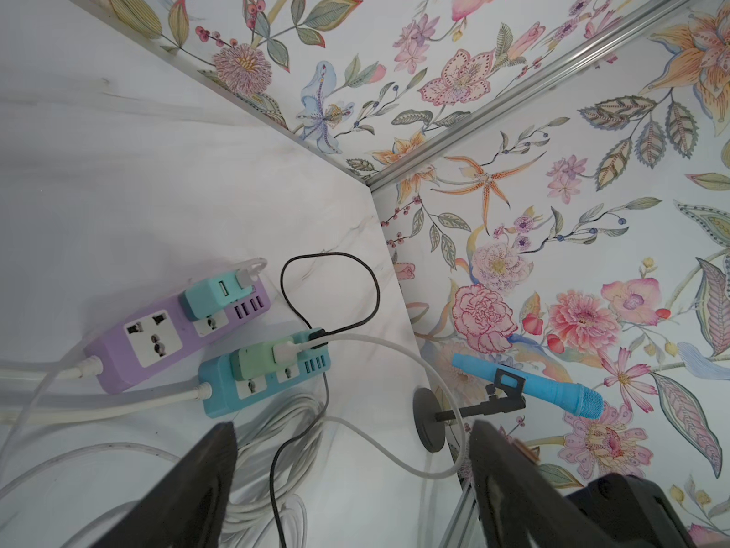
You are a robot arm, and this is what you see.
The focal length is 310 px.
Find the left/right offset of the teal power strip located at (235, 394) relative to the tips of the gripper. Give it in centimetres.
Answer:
Left: 10.6 cm
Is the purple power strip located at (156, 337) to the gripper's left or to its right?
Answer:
Left
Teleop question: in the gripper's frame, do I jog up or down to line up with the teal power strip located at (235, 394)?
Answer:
Down
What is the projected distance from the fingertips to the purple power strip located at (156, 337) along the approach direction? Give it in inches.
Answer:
5.0 in
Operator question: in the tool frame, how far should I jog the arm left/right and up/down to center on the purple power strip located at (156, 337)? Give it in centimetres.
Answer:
Left: 15.5 cm and down: 6.6 cm
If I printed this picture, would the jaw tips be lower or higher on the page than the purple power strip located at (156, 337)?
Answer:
Lower
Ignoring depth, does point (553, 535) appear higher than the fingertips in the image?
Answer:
No
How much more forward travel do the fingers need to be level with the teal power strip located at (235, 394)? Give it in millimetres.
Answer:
135 mm
